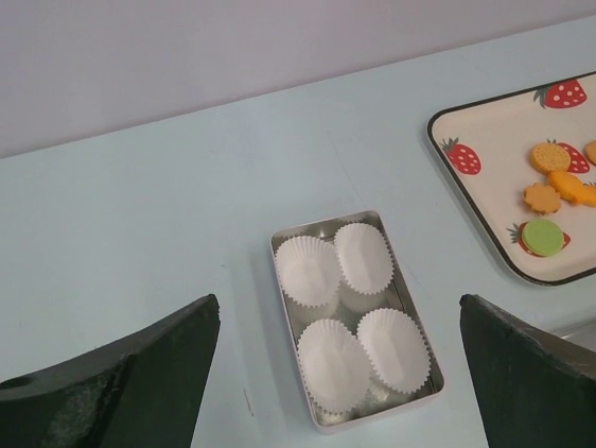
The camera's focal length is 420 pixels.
Input: If you read the image row by row starting at the top edge, which of the dotted yellow cookie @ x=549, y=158 or the green disc comes up first?
Output: the dotted yellow cookie
Input: Suppose the dotted yellow cookie and a cup placed at the exact middle of the image trade positions. Which way does the cup travel, left or right?
Output: right
Input: Would the dotted yellow cookie have a bigger row number than the green disc in an image array where row 0 is the top?
Output: no
